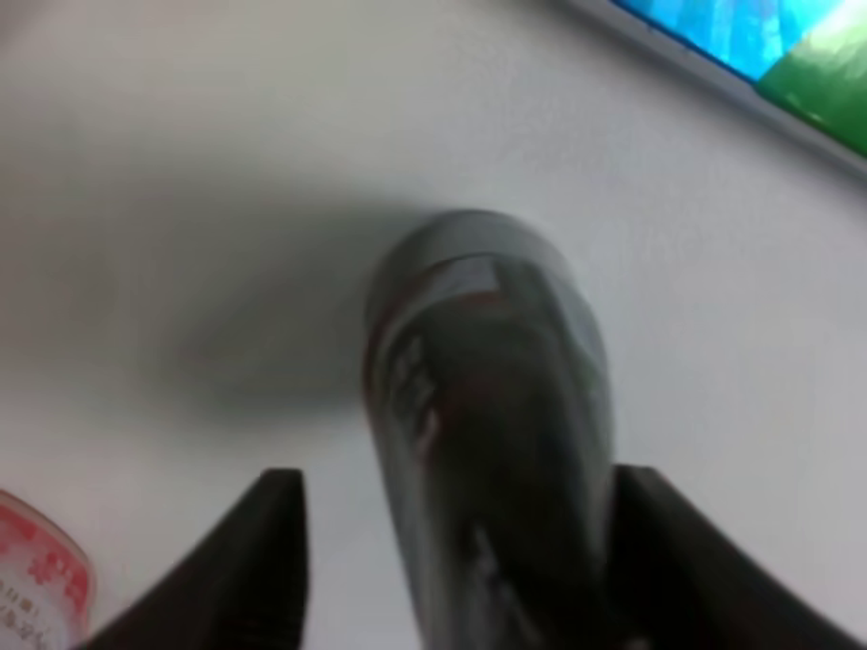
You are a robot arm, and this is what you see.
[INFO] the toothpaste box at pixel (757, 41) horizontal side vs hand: Right.
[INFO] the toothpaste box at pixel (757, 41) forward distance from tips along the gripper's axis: 2.7 cm.
